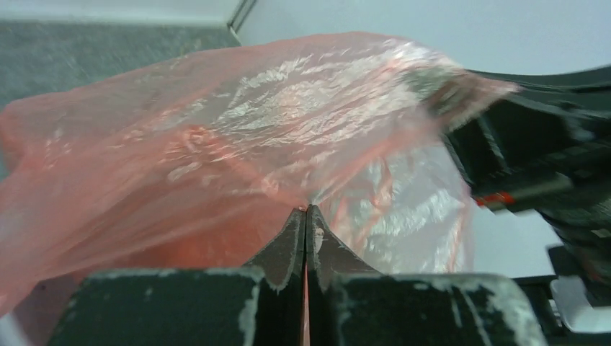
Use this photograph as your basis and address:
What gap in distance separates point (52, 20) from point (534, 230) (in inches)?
39.21

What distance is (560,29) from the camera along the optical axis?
50.5 centimetres

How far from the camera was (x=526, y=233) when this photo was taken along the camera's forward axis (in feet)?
2.064

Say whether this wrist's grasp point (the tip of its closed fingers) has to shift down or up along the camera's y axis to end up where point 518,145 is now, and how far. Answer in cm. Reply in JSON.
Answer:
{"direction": "up", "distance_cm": 3.5}

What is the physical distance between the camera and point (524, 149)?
0.578 ft

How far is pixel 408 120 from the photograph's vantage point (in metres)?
0.139

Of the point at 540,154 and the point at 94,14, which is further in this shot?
the point at 94,14

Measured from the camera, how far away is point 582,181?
6.46 inches

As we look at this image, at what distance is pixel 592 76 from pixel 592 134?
0.040 metres

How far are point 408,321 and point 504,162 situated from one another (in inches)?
7.46

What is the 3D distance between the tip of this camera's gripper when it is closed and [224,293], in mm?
118

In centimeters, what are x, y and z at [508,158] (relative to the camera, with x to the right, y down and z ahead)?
(11.7, -0.9, 18.3)

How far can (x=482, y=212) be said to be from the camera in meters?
0.666

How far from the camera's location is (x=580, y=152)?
0.160m

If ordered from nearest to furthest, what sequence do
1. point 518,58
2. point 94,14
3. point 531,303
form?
1. point 531,303
2. point 518,58
3. point 94,14

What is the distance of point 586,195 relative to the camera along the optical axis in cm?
16.4

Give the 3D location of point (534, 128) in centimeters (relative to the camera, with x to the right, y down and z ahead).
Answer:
(12.2, -2.5, 16.8)

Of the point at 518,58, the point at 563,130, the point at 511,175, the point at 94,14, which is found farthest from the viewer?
the point at 94,14

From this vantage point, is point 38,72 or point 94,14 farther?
point 94,14

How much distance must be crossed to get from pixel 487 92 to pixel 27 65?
0.657m

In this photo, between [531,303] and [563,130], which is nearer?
[563,130]

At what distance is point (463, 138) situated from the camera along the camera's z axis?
191 mm

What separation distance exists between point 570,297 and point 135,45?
83.7 cm

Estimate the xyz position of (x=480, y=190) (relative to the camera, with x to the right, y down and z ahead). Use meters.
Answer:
(0.106, 0.010, 0.193)

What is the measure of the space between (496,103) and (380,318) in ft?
0.588

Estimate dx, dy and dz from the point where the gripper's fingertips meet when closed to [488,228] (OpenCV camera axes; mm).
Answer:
(386, 99, 520)

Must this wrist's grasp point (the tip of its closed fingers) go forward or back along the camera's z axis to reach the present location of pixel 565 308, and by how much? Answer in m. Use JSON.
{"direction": "forward", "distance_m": 0.245}
